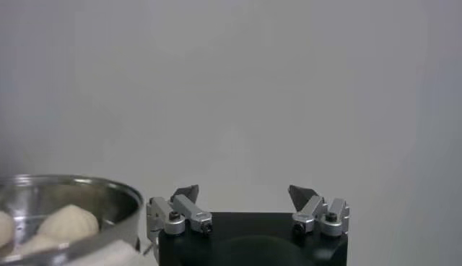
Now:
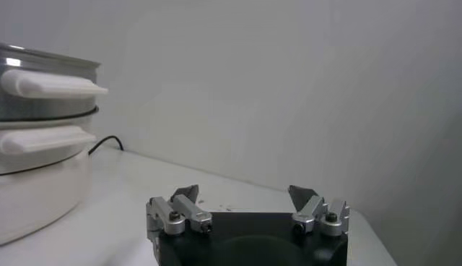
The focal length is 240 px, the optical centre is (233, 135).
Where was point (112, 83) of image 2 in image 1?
[163, 183]
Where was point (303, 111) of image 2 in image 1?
[378, 226]
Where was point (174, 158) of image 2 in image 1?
out of view
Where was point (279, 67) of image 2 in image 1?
[342, 172]
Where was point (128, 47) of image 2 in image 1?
[178, 148]
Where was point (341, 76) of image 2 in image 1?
[425, 184]
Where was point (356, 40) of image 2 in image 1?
[441, 141]
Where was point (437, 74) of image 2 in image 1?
out of view
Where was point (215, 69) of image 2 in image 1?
[266, 172]
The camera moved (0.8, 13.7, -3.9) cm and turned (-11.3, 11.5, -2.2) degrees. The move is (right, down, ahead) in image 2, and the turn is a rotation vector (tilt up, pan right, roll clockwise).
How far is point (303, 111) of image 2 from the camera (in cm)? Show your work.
Match in image 1: (378, 226)
Lens distortion: small
Corrected for the turn = (378, 226) rotated by (11.3, -11.5, 2.2) degrees = (311, 173)
Shift in y = 173 − 111 = 62 px
Pixels from centre = 173 − 135 = 38 px
Depth = (focal length × move down − pixels from centre × move ahead) ÷ shift = (240 × 13.7 − 38 × (-3.9)) ÷ 62 = (3288 − (-148.2)) ÷ 62 = 3436.2 ÷ 62 = 55.4 cm
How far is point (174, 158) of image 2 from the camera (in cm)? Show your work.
Match in image 1: out of view, so can't triangulate
Depth ≈ 63.1 cm
